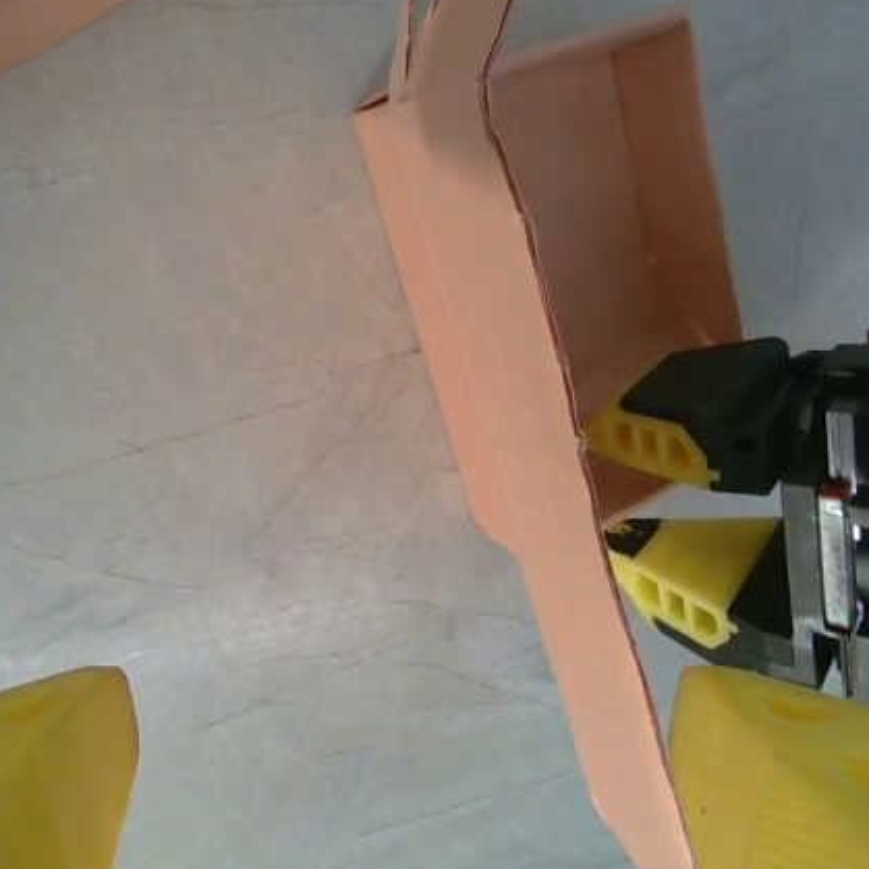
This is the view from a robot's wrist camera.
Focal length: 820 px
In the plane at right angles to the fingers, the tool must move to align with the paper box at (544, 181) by 52 mm right and 17 mm up.
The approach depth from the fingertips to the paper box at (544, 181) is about 223 mm.
